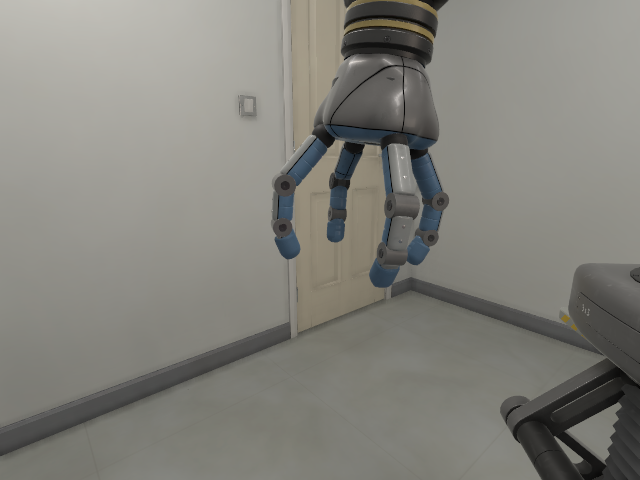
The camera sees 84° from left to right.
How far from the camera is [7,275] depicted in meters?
1.183

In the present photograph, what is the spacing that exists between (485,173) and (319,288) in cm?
123.9

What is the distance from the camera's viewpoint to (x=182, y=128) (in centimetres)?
145.8

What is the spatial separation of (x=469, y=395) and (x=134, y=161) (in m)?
1.695

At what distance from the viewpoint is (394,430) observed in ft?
4.454

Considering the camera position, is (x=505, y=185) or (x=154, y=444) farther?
(x=505, y=185)

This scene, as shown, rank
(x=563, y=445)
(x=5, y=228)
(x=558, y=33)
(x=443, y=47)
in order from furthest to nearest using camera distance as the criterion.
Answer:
1. (x=443, y=47)
2. (x=558, y=33)
3. (x=563, y=445)
4. (x=5, y=228)

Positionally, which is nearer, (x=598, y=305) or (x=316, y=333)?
(x=598, y=305)

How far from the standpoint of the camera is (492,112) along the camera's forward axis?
2.094 metres

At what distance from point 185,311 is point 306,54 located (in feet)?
4.520

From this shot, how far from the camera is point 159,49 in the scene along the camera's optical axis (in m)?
1.353

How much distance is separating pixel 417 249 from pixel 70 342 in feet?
4.984

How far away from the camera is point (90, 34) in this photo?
1211mm

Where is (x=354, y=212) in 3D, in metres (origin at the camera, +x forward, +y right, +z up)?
(2.222, 0.216, 0.172)

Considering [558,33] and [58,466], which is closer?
[58,466]

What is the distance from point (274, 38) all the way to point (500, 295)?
1.949m

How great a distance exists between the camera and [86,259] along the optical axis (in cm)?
132.2

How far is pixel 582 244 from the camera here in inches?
73.03

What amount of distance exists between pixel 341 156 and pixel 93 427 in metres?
1.623

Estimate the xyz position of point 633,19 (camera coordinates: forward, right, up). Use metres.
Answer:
(1.578, 1.395, 0.981)

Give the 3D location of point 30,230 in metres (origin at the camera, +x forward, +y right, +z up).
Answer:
(1.201, -0.981, 0.032)

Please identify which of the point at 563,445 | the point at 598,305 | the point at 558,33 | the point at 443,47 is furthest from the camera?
the point at 443,47

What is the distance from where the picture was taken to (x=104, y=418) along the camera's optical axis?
1.425 meters
